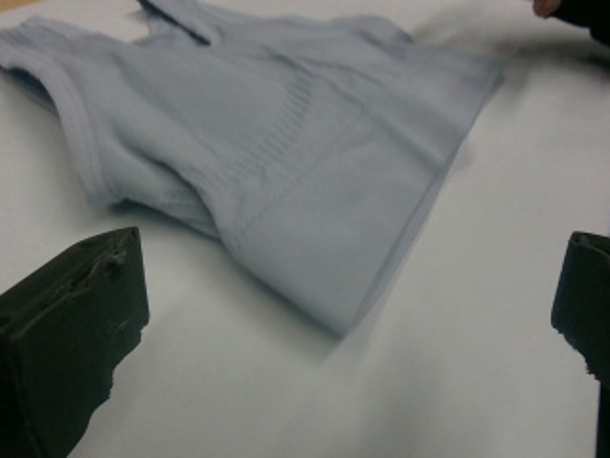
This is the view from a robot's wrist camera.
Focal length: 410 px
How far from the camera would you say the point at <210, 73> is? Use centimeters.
22.8 cm
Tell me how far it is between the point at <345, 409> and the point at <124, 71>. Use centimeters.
20.1 cm
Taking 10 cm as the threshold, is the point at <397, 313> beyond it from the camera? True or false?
True
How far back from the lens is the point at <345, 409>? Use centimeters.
14.9 cm
